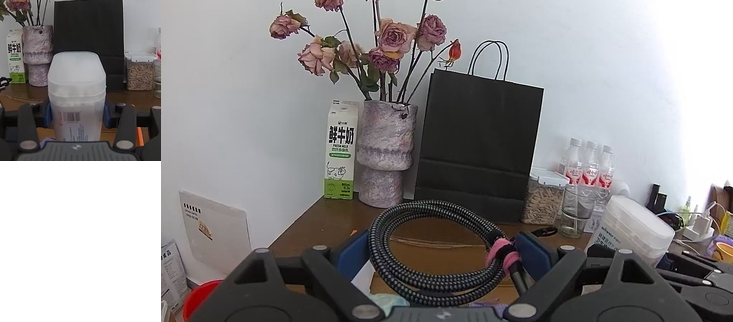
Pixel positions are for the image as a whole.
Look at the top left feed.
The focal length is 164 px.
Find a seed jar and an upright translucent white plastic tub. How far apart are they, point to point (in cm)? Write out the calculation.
Seed jar: at (140, 73), depth ≈ 54.1 cm
Upright translucent white plastic tub: at (77, 93), depth ≈ 9.6 cm
Offset in the image plane ≈ 22.1 cm
Depth offset = 54.1 - 9.6 = 44.5 cm
Distance = √(offset in the image plane² + depth offset²) = √(22.1² + 44.5²) = 49.7 cm
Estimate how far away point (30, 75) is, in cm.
65.4
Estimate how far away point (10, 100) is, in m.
0.370
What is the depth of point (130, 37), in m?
0.631
